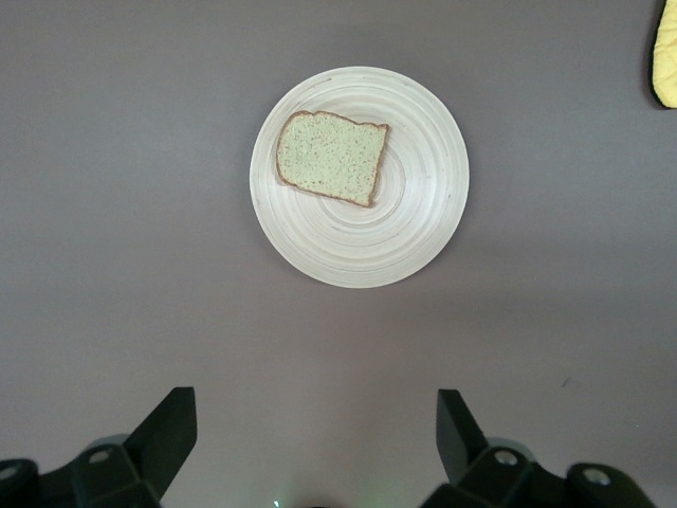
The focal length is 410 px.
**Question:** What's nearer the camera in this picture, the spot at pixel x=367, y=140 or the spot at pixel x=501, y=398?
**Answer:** The spot at pixel x=367, y=140

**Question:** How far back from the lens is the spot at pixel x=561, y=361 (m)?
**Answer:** 0.638 meters

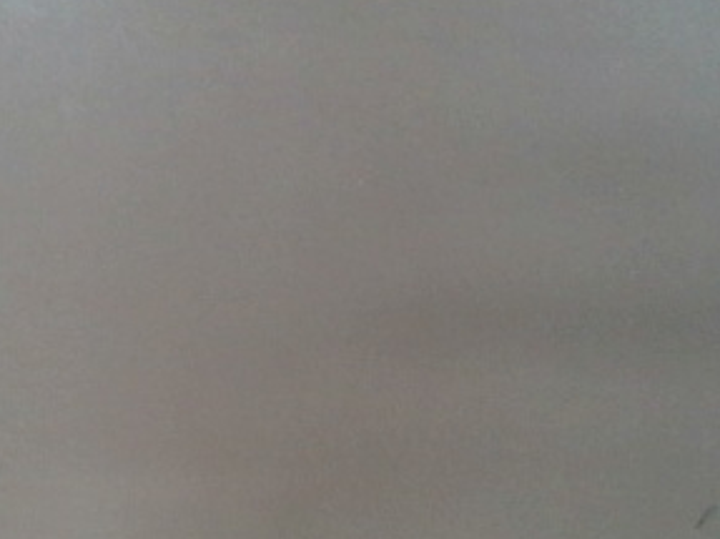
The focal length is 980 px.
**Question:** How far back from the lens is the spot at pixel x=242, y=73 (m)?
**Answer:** 0.591 meters

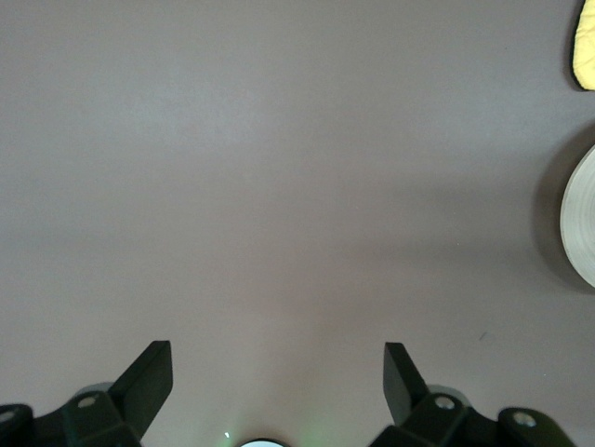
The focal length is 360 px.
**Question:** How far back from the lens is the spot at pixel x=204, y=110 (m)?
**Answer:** 0.575 meters

